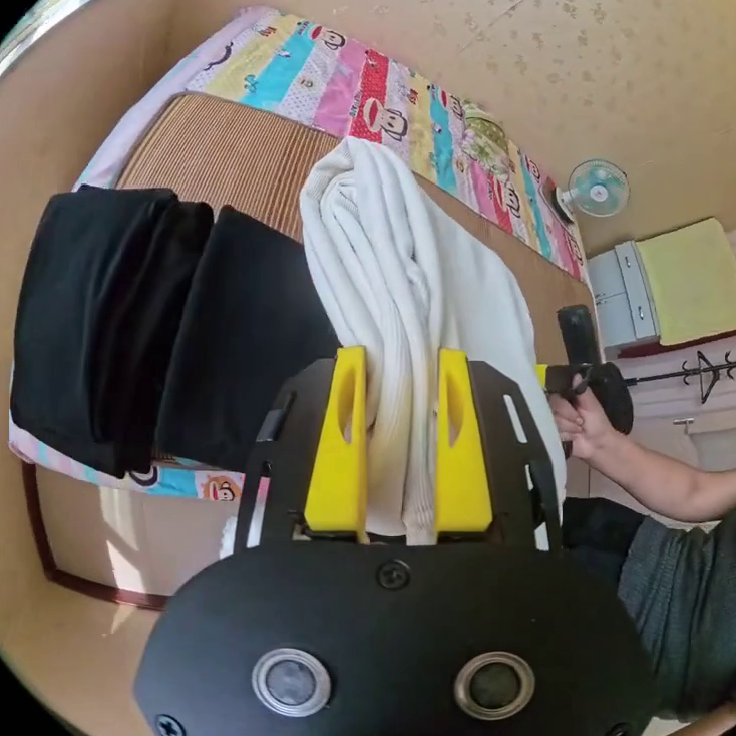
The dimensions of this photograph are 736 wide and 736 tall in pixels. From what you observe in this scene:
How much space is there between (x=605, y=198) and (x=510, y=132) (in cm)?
61.6

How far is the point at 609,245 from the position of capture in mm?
1687

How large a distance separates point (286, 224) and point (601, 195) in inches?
62.05

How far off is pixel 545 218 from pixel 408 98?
0.866m

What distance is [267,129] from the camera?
0.462 metres

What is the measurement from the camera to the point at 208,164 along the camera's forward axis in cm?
40.2

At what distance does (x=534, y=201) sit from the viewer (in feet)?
3.499

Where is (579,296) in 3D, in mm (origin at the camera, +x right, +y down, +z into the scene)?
(1031, -348, 1109)

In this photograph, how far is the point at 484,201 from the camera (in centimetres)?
84.0

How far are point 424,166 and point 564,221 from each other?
42.97 inches

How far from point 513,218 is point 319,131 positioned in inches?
31.66

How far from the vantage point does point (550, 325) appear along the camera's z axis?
3.007 feet

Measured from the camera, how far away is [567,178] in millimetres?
1196

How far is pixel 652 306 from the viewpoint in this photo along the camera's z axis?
55.20 inches

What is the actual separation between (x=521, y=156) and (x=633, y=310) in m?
1.496

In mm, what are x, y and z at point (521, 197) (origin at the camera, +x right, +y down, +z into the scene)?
(671, -768, 996)

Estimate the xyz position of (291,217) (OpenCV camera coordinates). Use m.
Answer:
(-0.151, -0.278, 0.478)

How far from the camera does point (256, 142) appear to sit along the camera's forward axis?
45.0 cm
